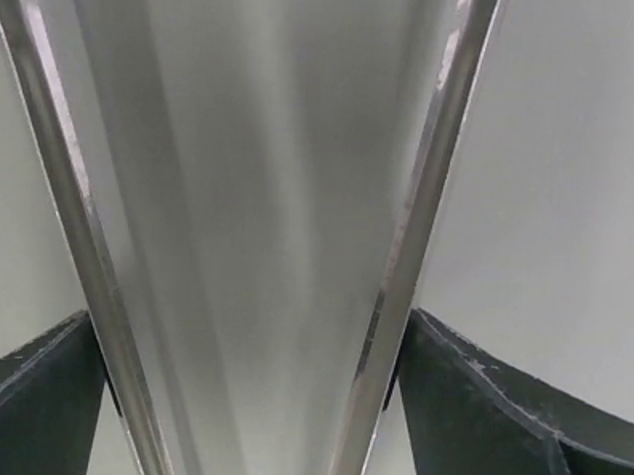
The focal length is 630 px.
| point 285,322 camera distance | 0.155 m |
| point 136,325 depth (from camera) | 0.149 m |
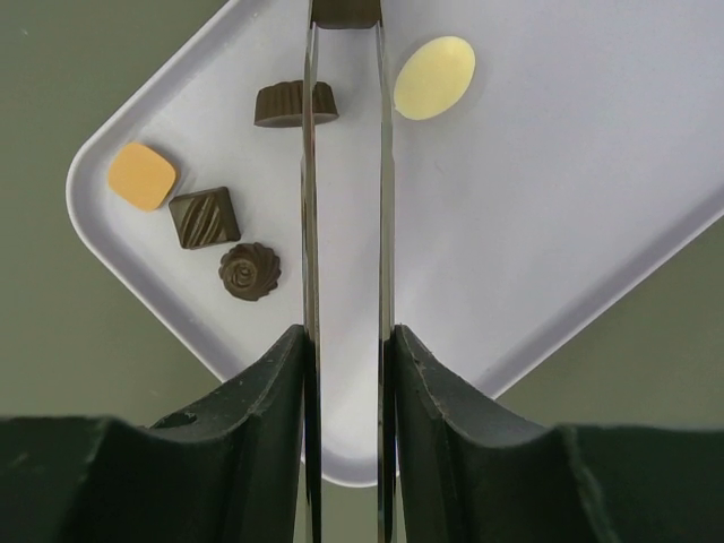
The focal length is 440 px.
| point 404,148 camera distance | 0.212 m |
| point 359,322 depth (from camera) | 0.228 m |
